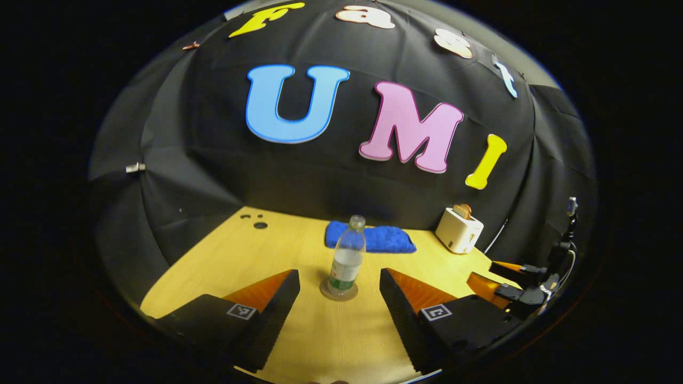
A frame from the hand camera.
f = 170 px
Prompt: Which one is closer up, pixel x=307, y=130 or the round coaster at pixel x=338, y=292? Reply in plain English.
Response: The nearer one is the round coaster at pixel x=338, y=292.

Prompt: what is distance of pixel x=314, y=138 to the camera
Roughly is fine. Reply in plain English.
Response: 0.50 m from the camera.

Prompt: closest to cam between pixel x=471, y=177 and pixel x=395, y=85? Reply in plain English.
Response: Should be pixel x=395, y=85.

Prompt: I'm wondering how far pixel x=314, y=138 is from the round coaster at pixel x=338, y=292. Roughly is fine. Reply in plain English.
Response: Straight line: 0.49 m.

